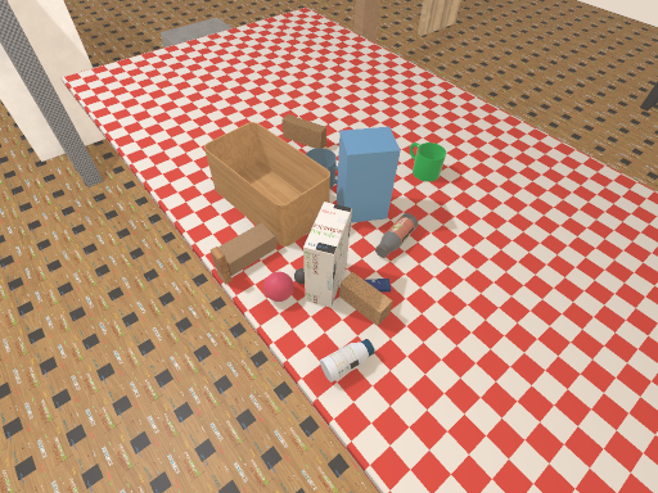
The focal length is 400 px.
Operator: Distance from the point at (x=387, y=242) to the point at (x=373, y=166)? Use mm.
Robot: 165
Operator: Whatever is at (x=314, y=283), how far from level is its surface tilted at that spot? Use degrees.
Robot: 90
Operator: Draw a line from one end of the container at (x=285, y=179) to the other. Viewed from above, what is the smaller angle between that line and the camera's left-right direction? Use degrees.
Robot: 45
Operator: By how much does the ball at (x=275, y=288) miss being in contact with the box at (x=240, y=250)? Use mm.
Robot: 73
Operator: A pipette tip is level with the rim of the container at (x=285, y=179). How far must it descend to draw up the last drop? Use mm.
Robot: 125
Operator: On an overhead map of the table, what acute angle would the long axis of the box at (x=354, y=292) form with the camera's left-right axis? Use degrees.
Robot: 42
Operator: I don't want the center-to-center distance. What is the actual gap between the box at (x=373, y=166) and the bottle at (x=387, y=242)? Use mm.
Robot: 32
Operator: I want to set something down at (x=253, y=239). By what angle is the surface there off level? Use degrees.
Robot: 1
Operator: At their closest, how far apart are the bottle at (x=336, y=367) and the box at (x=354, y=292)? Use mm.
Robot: 48
